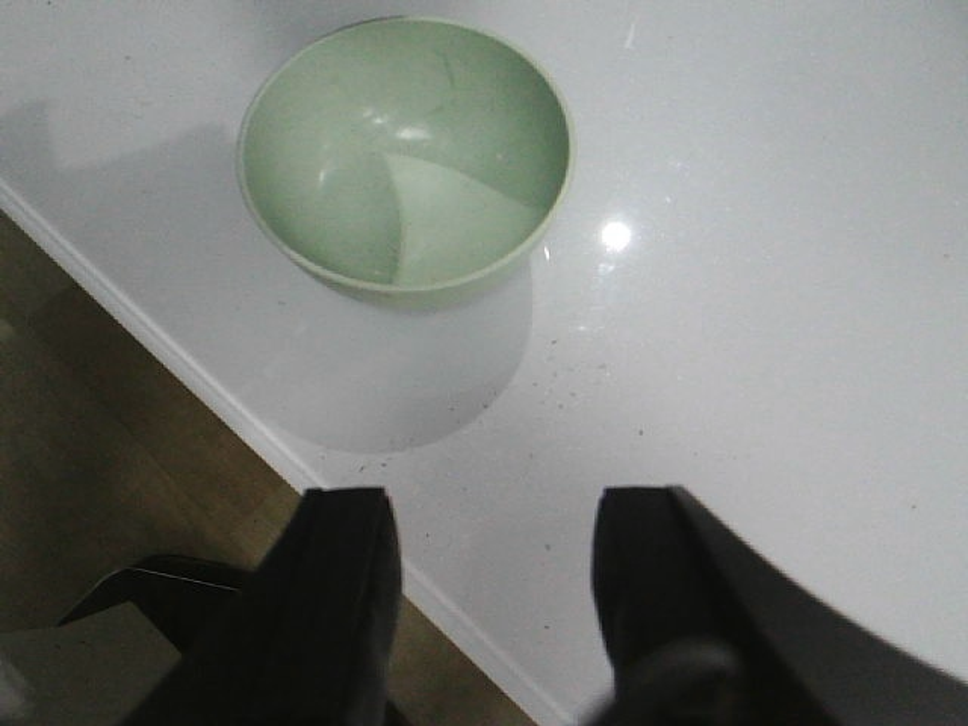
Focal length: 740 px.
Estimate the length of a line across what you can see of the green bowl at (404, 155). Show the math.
Real size ≈ 12.8 cm
Edges: (238, 155), (569, 155)
Apparent size = 569 - 238 = 331 px
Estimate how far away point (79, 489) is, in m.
1.024
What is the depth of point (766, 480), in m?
0.296
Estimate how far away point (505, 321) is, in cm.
32.8
